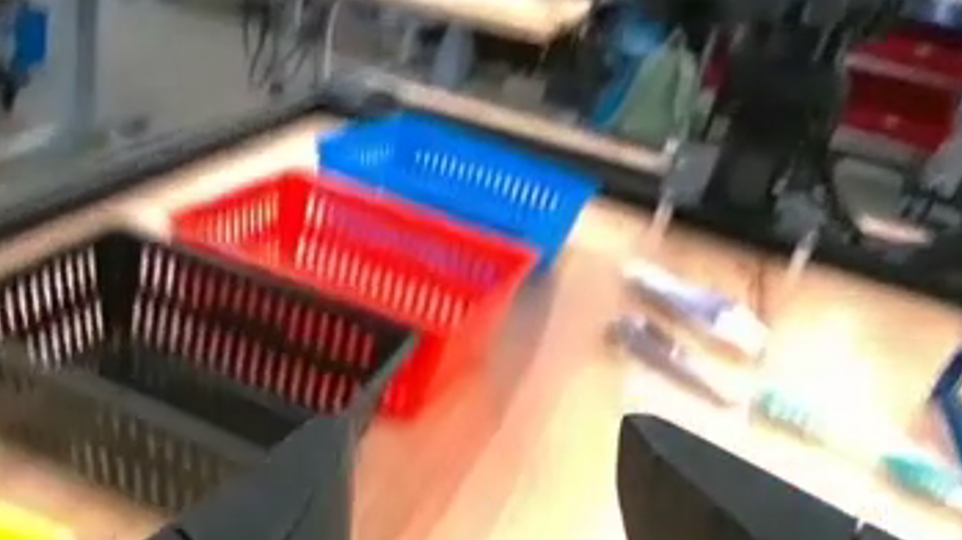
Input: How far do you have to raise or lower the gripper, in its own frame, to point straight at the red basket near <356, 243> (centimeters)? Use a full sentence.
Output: The up/down move of the end effector in its own frame that lines it up with the red basket near <356, 243> is 7.7 centimeters down.
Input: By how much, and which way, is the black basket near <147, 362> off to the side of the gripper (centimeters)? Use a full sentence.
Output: To line the gripper up with the black basket near <147, 362>, it needs to move 12.8 centimeters to the left.
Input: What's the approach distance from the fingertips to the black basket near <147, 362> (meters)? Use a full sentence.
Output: The forward distance from the fingertips along the gripper's pointing direction to the black basket near <147, 362> is 0.267 meters.
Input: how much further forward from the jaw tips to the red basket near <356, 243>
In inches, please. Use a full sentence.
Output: The forward distance from the fingertips along the gripper's pointing direction to the red basket near <356, 243> is 14.3 inches.
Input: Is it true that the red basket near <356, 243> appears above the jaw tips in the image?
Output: Yes.
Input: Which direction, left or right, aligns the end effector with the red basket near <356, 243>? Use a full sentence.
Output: To bring the tool in line with the red basket near <356, 243>, nudge it left.
